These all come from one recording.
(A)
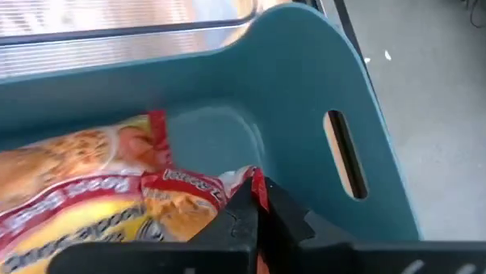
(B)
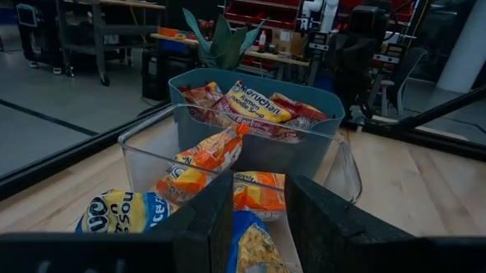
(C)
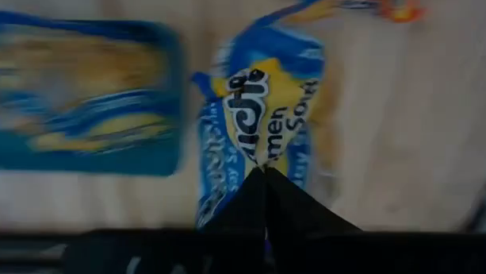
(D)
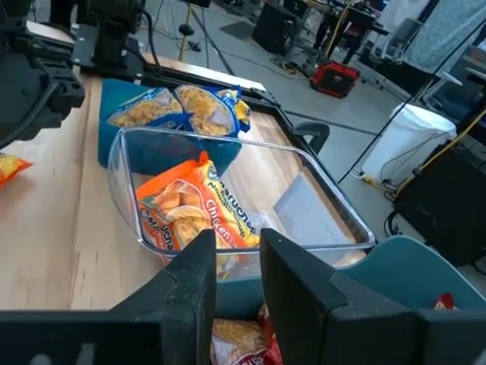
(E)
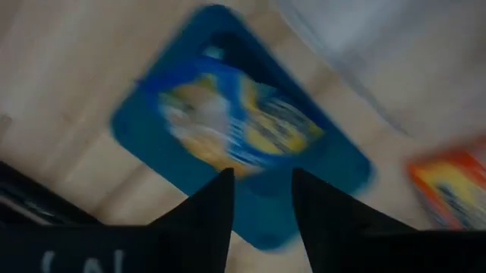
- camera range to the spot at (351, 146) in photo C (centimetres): 27.7
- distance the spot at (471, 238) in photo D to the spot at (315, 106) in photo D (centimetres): 175.9
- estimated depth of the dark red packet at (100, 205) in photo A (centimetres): 15.3
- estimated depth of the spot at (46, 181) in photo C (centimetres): 28.5
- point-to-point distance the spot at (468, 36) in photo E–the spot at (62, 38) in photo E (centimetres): 34.6
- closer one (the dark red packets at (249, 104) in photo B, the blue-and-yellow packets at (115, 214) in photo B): blue-and-yellow packets
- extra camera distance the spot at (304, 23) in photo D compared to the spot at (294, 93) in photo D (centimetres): 52.8
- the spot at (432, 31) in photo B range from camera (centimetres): 436.2
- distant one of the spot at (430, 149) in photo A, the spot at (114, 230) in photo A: spot at (430, 149) in photo A
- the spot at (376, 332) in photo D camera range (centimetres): 4.7
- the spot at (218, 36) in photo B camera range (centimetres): 55.0
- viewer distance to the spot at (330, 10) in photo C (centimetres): 21.9
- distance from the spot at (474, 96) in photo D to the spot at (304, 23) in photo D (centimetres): 186.1
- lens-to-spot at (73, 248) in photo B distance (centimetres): 3.4
